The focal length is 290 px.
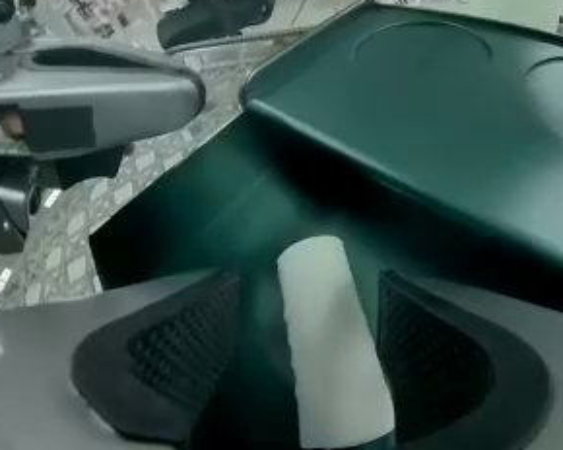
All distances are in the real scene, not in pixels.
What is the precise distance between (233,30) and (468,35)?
118.5 centimetres

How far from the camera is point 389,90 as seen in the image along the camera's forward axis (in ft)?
0.421

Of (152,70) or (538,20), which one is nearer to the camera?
(152,70)

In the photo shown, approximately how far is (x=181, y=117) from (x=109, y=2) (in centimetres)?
244.3

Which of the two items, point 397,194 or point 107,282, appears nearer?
point 397,194

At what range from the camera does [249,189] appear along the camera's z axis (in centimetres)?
19.8

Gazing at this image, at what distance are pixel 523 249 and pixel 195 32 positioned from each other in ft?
4.474

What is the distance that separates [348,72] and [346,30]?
0.053 meters

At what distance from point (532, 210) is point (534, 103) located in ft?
0.191

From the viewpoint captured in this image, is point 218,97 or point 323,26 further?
point 218,97

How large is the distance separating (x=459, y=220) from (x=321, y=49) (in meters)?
0.136

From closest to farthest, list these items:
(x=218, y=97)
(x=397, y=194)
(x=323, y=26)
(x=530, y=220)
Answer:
(x=530, y=220) < (x=397, y=194) < (x=323, y=26) < (x=218, y=97)

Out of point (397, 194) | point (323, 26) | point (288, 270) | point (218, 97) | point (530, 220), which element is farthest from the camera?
point (218, 97)

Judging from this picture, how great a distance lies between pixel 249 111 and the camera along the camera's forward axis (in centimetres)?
15.7

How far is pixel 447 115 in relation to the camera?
0.110 m

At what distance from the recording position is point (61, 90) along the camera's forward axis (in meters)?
0.091

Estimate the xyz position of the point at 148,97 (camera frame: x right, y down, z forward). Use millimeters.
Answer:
(-56, -49, 108)

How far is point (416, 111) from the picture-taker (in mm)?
117

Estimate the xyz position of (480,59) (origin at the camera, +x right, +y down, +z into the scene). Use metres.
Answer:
(0.107, -0.083, 0.117)

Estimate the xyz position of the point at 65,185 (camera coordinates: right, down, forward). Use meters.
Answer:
(-0.143, -0.018, 0.173)

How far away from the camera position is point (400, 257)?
144 mm

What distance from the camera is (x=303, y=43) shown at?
0.156 metres

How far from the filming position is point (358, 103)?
0.427 ft
